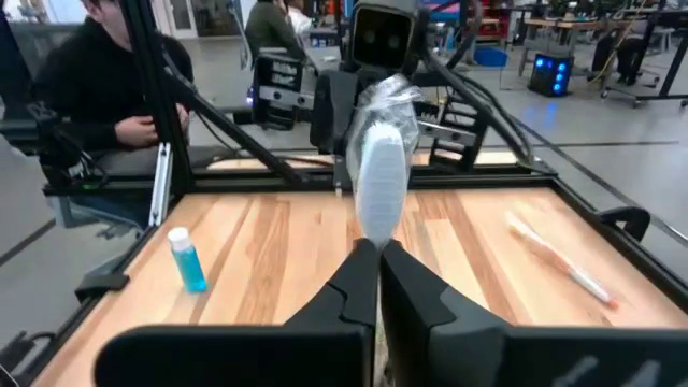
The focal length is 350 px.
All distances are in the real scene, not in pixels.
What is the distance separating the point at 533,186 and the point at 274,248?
20.32 inches

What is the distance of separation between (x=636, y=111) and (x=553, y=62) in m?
1.10

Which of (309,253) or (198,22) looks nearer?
(309,253)

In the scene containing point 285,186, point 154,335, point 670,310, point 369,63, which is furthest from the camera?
point 285,186

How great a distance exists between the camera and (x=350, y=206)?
0.64 meters

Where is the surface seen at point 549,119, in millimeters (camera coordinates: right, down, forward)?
(2276, -834, 3840)

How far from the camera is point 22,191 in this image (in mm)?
2438

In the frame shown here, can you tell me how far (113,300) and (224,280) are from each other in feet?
0.45

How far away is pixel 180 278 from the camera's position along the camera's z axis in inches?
18.97

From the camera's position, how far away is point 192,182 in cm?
68.9

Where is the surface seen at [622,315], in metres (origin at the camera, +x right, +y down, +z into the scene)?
(0.331, 0.143, 0.411)

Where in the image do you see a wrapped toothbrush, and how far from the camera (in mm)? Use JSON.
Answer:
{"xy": [382, 174], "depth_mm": 91}

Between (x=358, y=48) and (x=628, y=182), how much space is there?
311.0cm

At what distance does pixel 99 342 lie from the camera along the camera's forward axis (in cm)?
39.2

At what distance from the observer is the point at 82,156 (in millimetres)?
696

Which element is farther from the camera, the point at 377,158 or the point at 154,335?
the point at 377,158

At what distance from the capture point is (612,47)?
14.471 ft

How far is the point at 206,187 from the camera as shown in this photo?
690 mm
